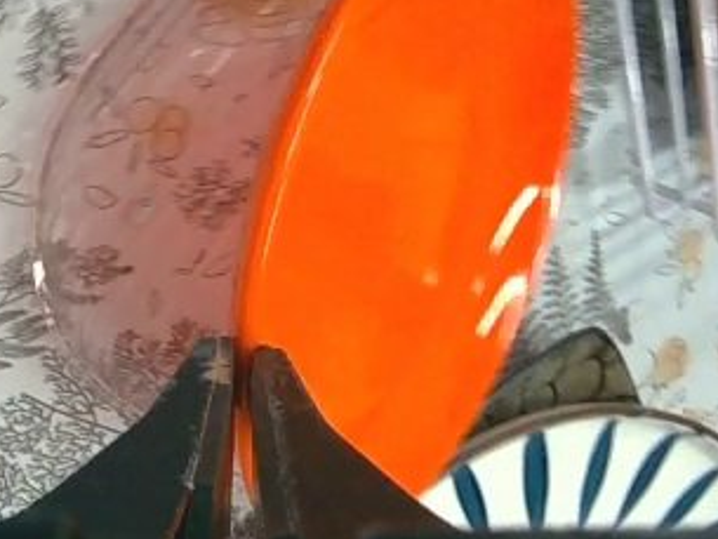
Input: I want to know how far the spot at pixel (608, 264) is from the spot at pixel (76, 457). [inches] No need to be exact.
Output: Approximately 7 inches.
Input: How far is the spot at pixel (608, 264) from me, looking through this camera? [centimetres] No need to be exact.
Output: Approximately 33 centimetres.
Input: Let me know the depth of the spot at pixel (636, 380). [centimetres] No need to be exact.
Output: Approximately 35 centimetres.
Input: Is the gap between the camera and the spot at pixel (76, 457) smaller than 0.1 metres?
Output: No.
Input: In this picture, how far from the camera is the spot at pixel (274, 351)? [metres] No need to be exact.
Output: Approximately 0.14 metres.
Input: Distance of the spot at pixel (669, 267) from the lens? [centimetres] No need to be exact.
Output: Approximately 34 centimetres.
